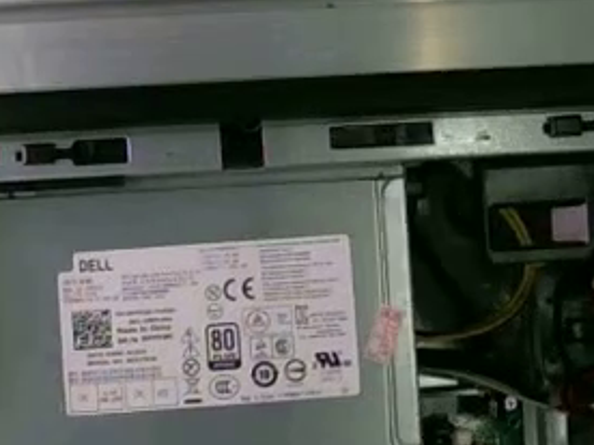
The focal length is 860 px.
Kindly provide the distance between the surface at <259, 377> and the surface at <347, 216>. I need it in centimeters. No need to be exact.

approximately 5 cm

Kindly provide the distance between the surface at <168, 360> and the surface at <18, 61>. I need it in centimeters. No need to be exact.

approximately 20 cm

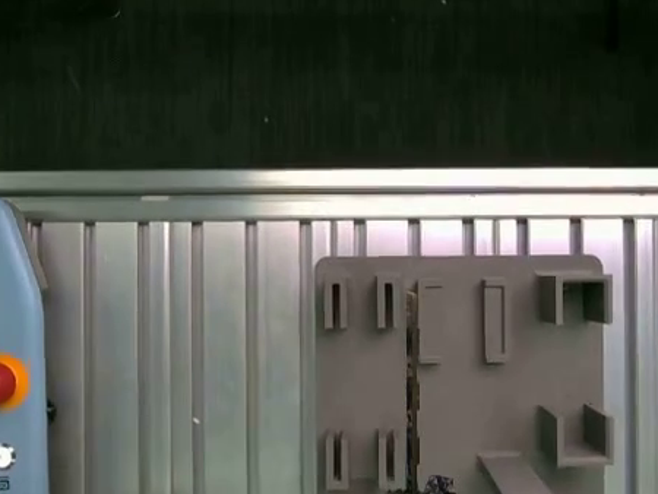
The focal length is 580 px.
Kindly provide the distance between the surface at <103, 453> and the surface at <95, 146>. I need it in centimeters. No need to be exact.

approximately 99 cm

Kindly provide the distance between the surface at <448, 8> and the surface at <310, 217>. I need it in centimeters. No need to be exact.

approximately 100 cm

